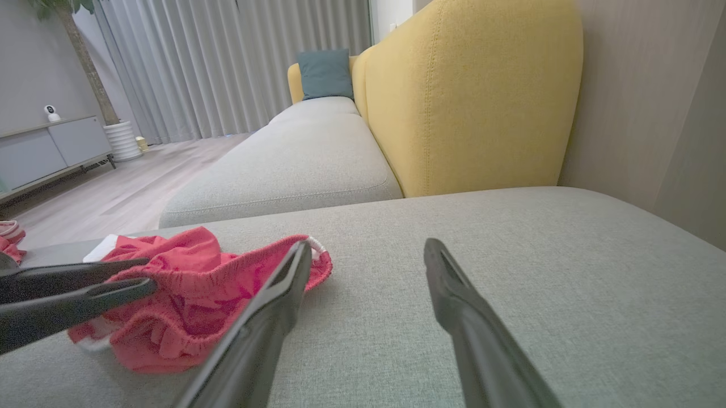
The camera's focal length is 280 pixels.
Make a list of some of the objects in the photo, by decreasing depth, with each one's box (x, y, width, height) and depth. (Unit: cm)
- gray curtain: [96, 0, 274, 143], 318.0 cm
- white plant pot: [103, 121, 39, 41], 272.9 cm
- green potted tree: [27, 0, 115, 161], 270.7 cm
- teal cushion: [298, 49, 55, 51], 246.1 cm
- yellow gray sofa: [161, 0, 422, 227], 47.0 cm

